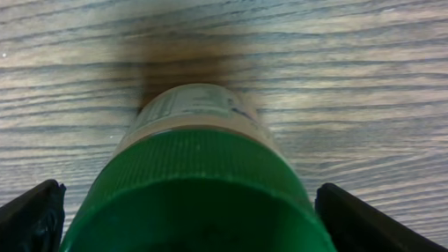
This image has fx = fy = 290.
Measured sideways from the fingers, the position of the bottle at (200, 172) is 1 mm right.
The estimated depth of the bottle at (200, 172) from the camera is 57 mm.
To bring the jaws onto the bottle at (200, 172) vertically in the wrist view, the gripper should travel 33 mm up.
